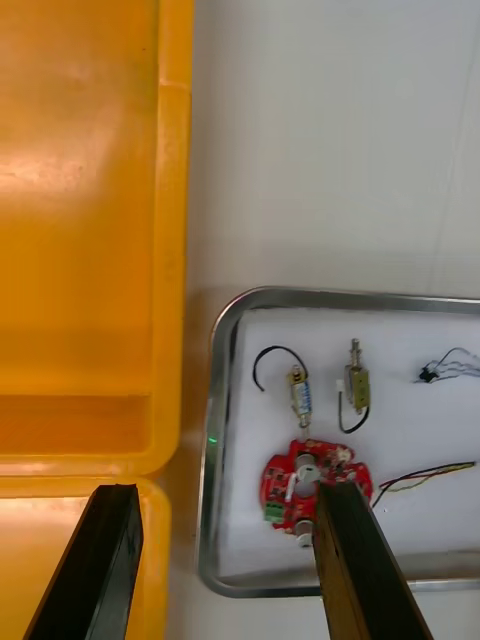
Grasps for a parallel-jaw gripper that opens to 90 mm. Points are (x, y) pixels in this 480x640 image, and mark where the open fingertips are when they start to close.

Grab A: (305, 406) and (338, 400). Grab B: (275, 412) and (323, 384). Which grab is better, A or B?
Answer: B

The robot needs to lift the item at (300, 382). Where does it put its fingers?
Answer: [[275, 402], [320, 397]]

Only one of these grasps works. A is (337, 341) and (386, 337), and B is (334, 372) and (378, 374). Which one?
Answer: B

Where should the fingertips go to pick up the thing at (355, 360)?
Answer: [[331, 376], [379, 378]]

